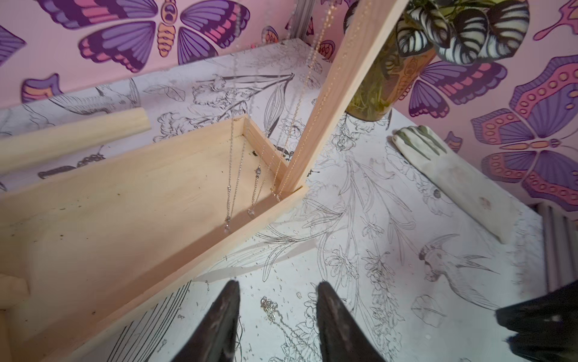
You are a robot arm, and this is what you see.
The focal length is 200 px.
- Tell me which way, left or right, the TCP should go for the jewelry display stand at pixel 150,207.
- left
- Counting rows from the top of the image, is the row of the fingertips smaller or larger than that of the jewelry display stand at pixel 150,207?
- larger
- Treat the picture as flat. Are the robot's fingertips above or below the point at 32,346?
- above
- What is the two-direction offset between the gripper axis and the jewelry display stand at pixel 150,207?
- left by 6.0 inches, down by 2.0 inches
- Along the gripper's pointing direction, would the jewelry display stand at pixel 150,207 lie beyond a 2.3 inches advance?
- yes
